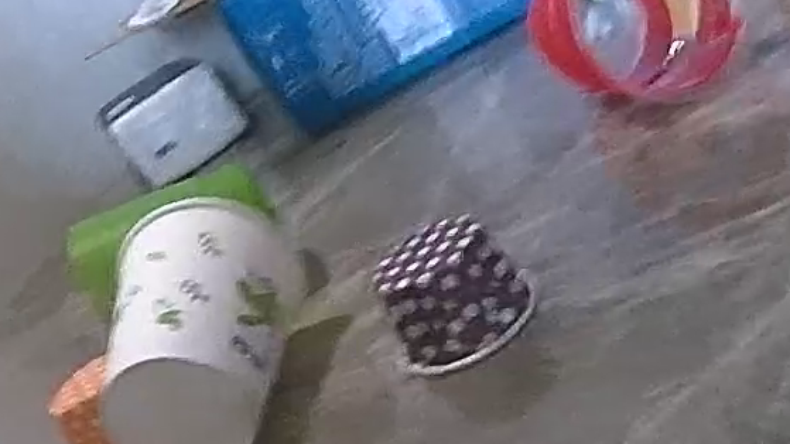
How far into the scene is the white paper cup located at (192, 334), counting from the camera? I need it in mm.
336 millimetres
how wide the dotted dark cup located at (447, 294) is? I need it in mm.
43 millimetres
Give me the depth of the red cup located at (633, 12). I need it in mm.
376 millimetres
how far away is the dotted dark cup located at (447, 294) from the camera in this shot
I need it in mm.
318 millimetres
